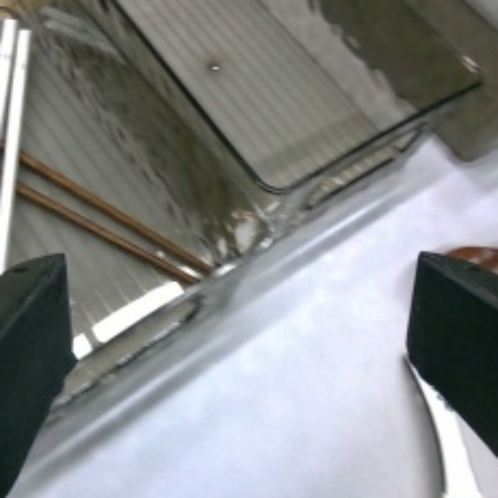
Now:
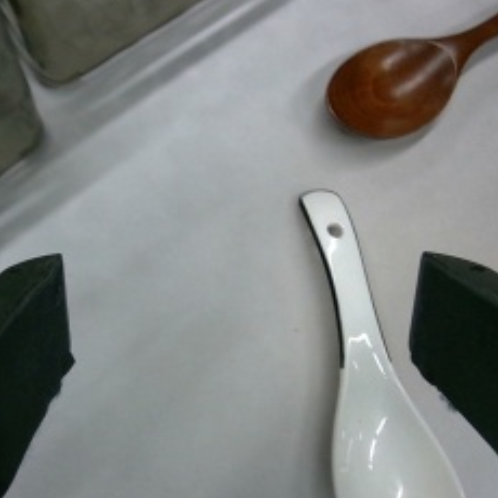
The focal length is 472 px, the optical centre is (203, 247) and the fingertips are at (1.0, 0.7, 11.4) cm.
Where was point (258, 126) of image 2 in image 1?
[373, 300]
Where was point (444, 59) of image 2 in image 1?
out of view
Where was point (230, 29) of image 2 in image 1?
[352, 226]
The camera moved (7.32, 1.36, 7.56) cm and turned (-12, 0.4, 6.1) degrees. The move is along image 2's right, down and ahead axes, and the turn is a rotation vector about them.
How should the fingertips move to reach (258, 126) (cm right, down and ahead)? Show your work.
Same point in image 1: (373, 300)
Lens distortion: small
With the camera's turn undone = (373, 300) rotated by (12, -0.4, -6.1) degrees = (369, 183)
Disparity in x = 369 − 258 = 111 px
Pixels from centre = 369 − 203 = 166 px
Depth = (focal length × move right − pixels from centre × move ahead) ÷ disparity = (472 × 7.32 − 166 × 7.56) ÷ 111 = (3455.04 − 1254.96) ÷ 111 = 2200.08 ÷ 111 = 19.8 cm
Right of the camera = (x − centre x) × depth ÷ focal length = (258 − 203) × 19.8 ÷ 472 = 2.3 cm
Down from the camera = (y − centre y) × depth ÷ focal length = (126 − 247) × 19.8 ÷ 472 = -5.1 cm
From the fingertips = (right, down, depth) − fingertips = (2.3, -5.1, 19.8) − (1.0, 0.7, 11.4) = (1.3, -5.8, 8.4) cm
Is that point where the fingertips would close? no
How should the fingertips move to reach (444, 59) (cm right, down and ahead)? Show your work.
Same point in image 1: out of view, so can't triangulate
Depth by eye ≈ 19.3 cm
Right of the camera ≈ 10.0 cm
Down from the camera ≈ -7.8 cm
From the fingertips = (right, down, depth) − fingertips = (10.0, -7.8, 19.3) − (1.0, 0.7, 11.4) = (9.0, -8.5, 7.9) cm
Is that point where the fingertips would close? no
